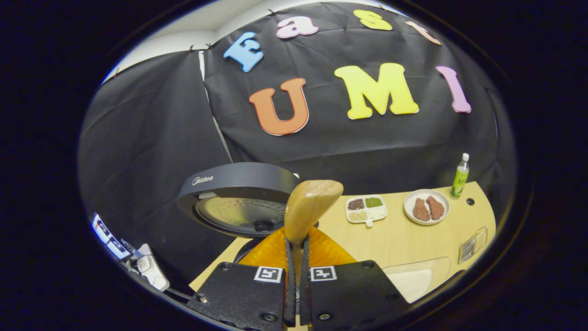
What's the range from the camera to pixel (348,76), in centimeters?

52.2 cm

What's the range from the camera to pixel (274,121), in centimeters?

72.2 cm

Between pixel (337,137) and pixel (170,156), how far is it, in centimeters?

103.8 cm

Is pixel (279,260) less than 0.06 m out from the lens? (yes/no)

No

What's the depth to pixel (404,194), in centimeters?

52.6 cm

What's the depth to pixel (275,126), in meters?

0.734 m

